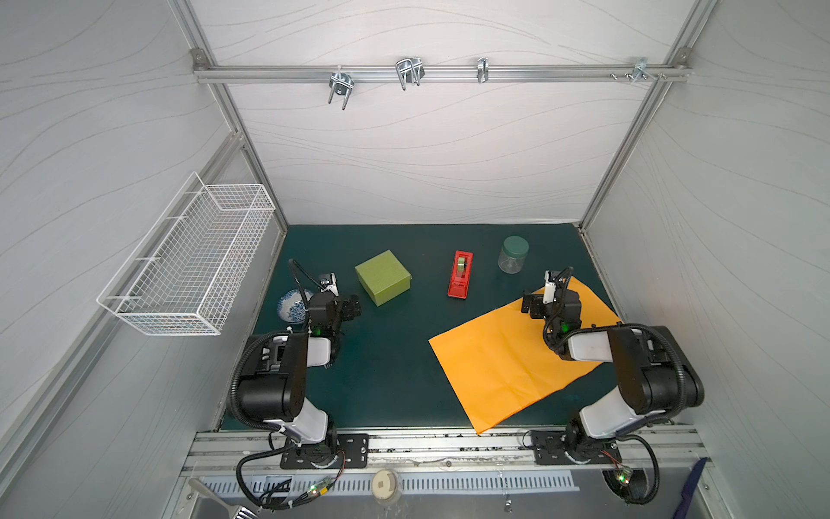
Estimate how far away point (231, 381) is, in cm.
44.2
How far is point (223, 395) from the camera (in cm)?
88.1
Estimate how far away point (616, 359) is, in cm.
52.1
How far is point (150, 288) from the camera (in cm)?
61.6
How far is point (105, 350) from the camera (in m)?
0.53
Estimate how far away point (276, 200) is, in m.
1.17
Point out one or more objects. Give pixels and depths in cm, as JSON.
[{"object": "glass jar green lid", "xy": [513, 251], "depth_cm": 103.5}, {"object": "white wire basket", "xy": [183, 276], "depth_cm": 69.6}, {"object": "white slotted cable duct", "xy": [207, 484], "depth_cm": 70.9}]
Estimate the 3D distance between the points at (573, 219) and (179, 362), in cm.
135.3
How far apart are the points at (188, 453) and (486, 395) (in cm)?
73.5
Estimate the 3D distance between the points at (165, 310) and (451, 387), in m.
0.68
